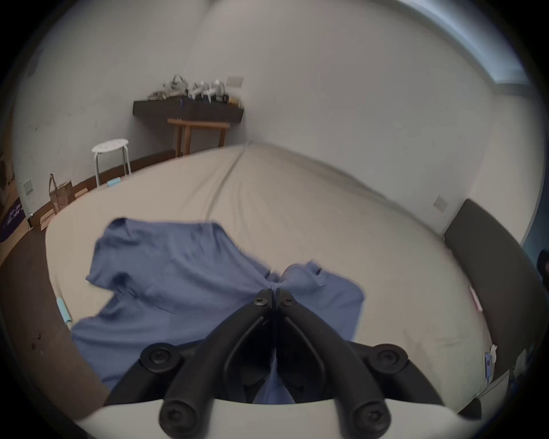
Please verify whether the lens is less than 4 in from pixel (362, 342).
no
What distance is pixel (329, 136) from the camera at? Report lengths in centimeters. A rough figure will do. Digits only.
113
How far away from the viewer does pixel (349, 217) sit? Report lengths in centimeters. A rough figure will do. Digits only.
61
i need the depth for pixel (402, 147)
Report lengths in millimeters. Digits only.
942
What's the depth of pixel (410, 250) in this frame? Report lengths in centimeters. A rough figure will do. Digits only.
55
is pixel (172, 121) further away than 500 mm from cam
yes
